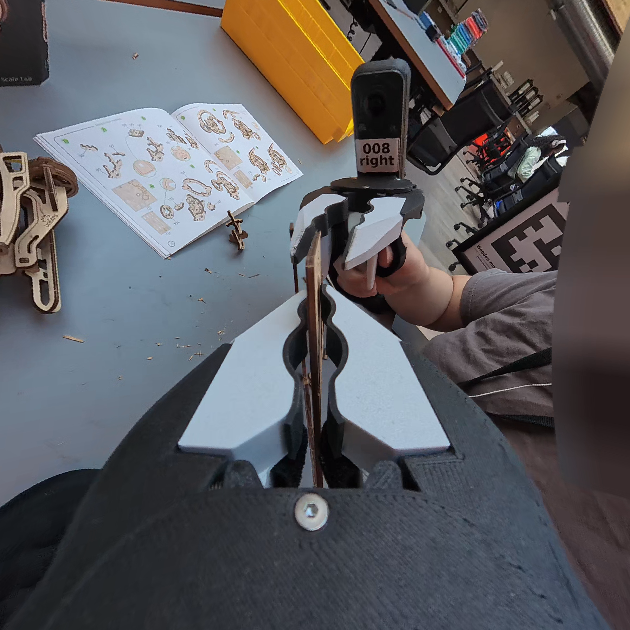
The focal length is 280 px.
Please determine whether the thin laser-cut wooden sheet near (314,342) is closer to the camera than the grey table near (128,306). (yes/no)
yes
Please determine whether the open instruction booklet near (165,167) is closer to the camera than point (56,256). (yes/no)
no
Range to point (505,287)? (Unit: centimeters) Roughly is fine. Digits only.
40
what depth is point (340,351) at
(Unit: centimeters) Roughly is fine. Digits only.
10
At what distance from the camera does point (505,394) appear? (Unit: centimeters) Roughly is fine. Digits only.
31
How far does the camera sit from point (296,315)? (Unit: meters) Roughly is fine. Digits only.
0.11
